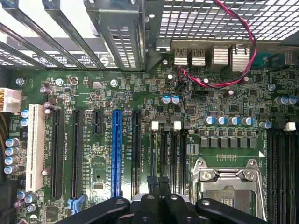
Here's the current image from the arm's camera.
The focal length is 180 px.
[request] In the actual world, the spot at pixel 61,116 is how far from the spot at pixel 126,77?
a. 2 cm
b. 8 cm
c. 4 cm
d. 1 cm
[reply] b. 8 cm
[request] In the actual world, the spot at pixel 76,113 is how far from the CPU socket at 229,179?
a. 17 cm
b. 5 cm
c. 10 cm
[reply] a. 17 cm
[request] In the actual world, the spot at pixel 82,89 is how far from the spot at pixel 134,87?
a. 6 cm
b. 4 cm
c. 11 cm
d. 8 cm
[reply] a. 6 cm
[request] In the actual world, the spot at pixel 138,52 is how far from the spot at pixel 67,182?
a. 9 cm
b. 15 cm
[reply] b. 15 cm
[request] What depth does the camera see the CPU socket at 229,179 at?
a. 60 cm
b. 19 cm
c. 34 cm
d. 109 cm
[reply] b. 19 cm
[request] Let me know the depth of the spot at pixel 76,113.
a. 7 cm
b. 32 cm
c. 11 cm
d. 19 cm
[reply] d. 19 cm
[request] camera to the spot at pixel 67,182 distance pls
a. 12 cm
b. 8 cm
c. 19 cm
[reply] c. 19 cm
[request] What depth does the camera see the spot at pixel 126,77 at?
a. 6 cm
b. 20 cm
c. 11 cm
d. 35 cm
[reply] b. 20 cm
